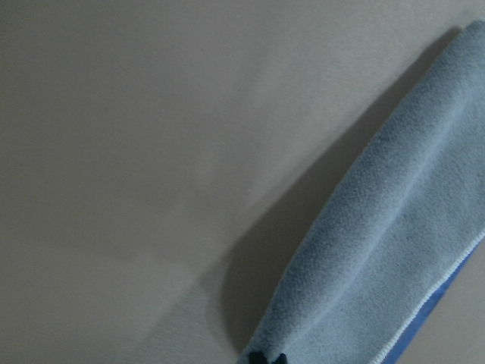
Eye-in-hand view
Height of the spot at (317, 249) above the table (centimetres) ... 2.4
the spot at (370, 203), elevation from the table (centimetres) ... 2.3
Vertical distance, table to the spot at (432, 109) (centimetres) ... 1.7
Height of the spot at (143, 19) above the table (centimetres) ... 0.0
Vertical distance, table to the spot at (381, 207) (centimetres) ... 2.2
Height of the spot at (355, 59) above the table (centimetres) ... 0.0
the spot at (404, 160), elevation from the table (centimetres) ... 2.0
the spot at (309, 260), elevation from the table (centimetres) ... 2.5
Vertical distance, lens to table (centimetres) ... 18.3
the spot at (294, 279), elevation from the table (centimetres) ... 2.6
